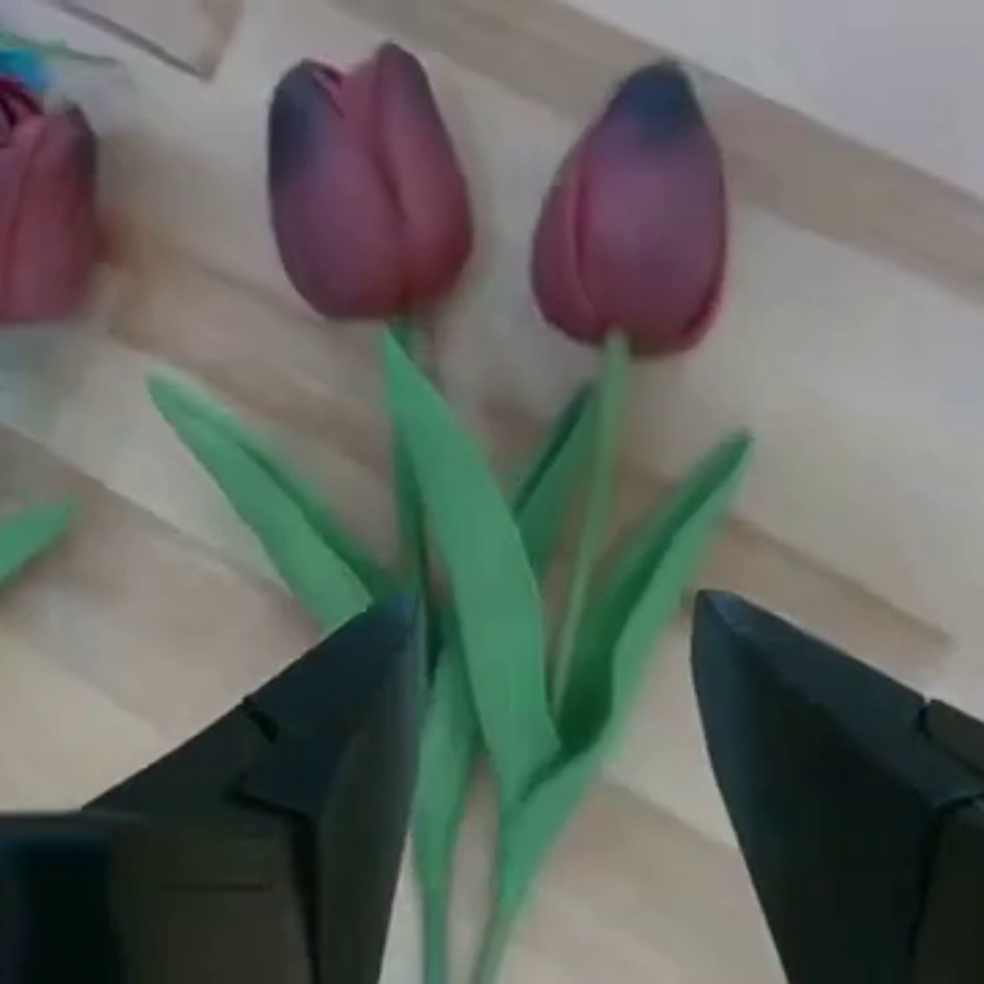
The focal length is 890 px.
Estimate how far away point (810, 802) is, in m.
0.075
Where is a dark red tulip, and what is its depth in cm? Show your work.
Location: (635, 217)
Edges: (630, 77), (630, 340)
Apparent span = 340 - 77 = 263 px
True span ≈ 4.3 cm
Distance = focal length · true span / apparent span = 890 · 4.3 / 263 = 14.6 cm
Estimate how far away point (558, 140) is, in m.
0.172
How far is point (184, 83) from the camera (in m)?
0.184
